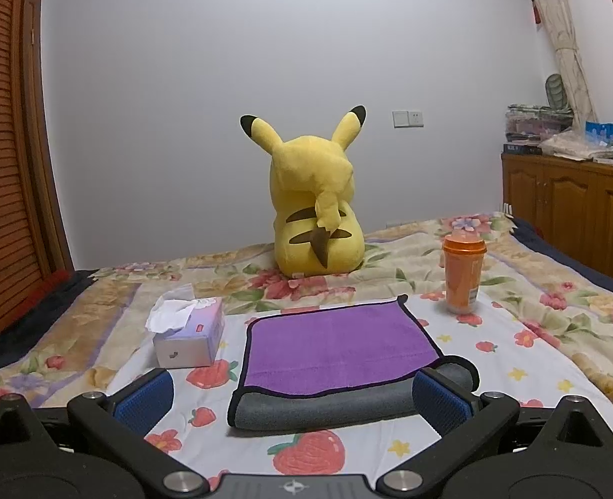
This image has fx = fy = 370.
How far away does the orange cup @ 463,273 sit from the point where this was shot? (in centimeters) 61.3 cm
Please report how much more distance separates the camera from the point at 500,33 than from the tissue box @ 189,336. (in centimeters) 122.7 cm
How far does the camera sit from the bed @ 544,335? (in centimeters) 53.7 cm
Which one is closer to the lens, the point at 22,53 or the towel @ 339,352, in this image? The towel @ 339,352
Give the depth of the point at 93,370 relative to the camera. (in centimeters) 55.9 cm
